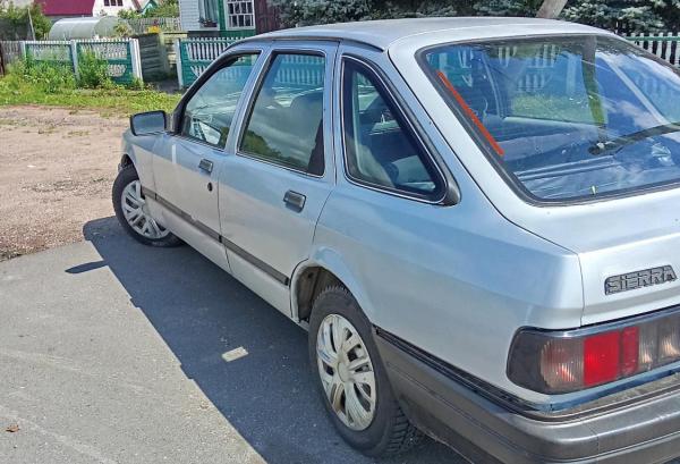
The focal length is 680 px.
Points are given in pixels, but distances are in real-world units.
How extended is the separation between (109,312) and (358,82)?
2.69 m

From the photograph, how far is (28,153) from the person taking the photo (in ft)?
33.8

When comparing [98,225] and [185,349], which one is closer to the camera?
[185,349]

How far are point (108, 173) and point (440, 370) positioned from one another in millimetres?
7319

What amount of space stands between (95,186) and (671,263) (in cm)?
726

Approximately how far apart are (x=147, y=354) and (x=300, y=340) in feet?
3.03

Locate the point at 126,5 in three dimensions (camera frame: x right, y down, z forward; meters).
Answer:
(-19.12, -20.29, 60.50)

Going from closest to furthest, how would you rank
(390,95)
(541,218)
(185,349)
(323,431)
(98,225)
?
(541,218), (390,95), (323,431), (185,349), (98,225)

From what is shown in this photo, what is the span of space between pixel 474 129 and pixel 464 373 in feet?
2.90

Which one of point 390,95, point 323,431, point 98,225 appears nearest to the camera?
point 390,95

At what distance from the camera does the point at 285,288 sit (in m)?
3.41

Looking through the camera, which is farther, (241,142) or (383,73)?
(241,142)

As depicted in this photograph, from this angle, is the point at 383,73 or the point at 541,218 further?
the point at 383,73

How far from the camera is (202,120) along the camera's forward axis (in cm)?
441

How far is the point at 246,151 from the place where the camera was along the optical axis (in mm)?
3729

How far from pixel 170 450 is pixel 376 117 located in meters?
1.80

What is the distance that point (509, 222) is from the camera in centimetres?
217

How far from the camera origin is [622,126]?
281cm

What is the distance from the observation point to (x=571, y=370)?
2.01 meters

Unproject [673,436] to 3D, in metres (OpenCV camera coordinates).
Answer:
(1.05, 0.64, 2.12)

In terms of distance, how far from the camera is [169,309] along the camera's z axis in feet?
15.4

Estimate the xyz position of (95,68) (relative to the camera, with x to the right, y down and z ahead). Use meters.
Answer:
(-6.38, -4.26, 17.66)

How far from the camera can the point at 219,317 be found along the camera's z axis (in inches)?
178
